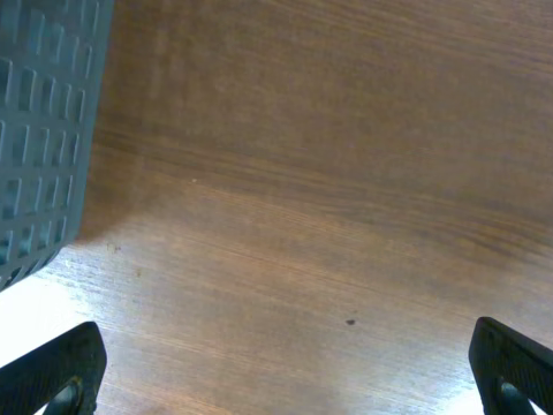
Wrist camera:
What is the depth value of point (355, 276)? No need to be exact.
~14 inches.
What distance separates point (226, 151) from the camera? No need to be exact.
~14 inches.
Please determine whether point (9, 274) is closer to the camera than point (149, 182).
Yep.
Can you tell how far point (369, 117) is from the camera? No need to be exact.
~14 inches.
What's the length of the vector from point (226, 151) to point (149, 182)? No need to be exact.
~3 inches.
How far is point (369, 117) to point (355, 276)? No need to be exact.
~6 inches.
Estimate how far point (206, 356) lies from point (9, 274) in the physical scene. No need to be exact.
~8 inches.
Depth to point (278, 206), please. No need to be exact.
~14 inches.
